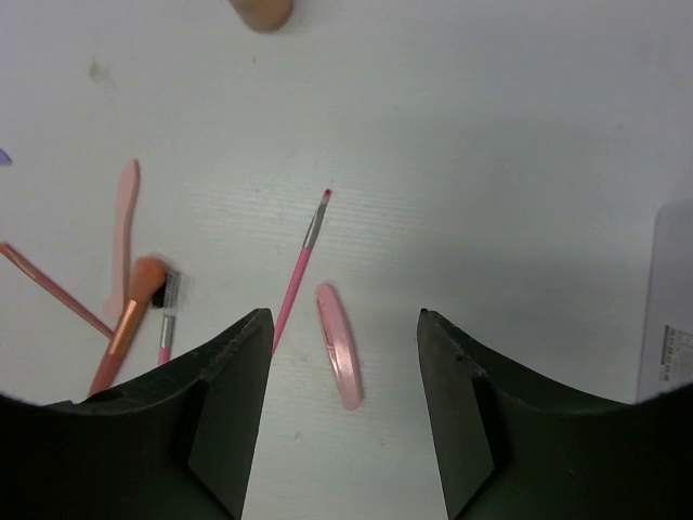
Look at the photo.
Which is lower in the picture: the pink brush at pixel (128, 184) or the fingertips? the fingertips
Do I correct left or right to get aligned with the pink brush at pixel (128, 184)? left
